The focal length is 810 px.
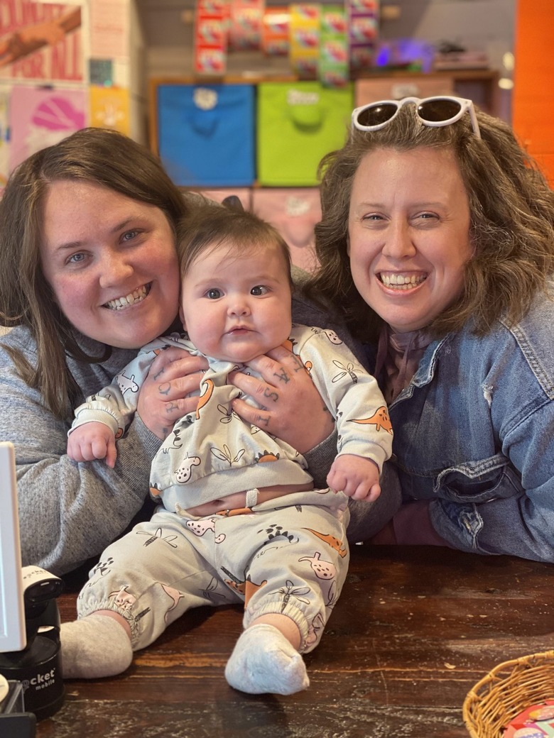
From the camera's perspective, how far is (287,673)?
1.09 metres

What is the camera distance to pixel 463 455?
5.48ft

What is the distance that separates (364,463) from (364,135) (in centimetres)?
75

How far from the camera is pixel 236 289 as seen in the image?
61.3 inches

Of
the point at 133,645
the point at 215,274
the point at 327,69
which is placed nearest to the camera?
the point at 133,645

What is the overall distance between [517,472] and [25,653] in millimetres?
1011

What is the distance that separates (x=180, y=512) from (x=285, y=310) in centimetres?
44

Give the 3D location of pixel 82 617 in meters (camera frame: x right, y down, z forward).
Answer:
(-0.32, 0.40, 1.31)

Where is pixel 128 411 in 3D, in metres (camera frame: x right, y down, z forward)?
(-0.31, 0.09, 1.66)

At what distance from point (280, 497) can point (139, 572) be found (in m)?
0.29

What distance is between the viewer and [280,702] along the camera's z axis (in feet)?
3.89

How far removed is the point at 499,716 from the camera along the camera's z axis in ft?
3.74

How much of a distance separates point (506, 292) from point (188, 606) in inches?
33.8

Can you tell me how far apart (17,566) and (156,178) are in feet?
3.15

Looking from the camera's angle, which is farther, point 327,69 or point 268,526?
point 327,69

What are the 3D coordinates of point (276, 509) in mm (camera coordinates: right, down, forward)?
(-1, 259, 1492)

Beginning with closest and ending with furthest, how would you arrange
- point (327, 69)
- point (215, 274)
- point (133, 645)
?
point (133, 645) → point (215, 274) → point (327, 69)

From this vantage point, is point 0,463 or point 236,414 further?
point 236,414

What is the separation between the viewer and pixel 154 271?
164cm

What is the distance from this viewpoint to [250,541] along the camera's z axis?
4.63 feet

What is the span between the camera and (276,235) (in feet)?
5.31

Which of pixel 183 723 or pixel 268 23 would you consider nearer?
pixel 183 723

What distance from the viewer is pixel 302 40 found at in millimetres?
4508
